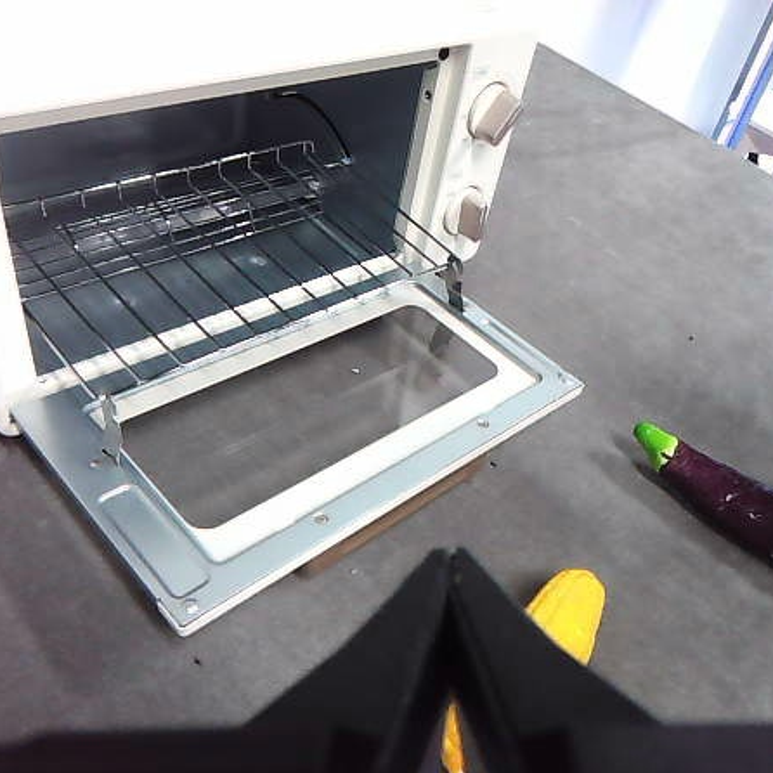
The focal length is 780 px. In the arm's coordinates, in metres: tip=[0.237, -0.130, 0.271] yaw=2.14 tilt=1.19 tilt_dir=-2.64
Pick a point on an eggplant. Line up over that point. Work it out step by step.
Eggplant: at (756, 506)
Where the gripper would land: below the image
Error right in the image ~ 0.233 m
Error up in the image ~ 0.253 m
Image right, in the arm's axes = (cos(yaw), sin(yaw)) = (cos(2.14), sin(2.14)) = (-0.539, 0.842)
Image up, in the arm's axes = (-sin(yaw), cos(yaw)) = (-0.842, -0.539)
Move = error right * image right + error up * image up = 0.233 * (-0.539, 0.842) + 0.253 * (-0.842, -0.539) = (-0.339, 0.060) m
New position = tip + move = (0.237, -0.130) + (-0.339, 0.060) = (-0.102, -0.070) m
Distance to move = sqrt((-0.339)**2 + 0.060**2) = 0.344 m
Lined up before the move (within 0.02 m)? 0.344 >= 0.02, so no
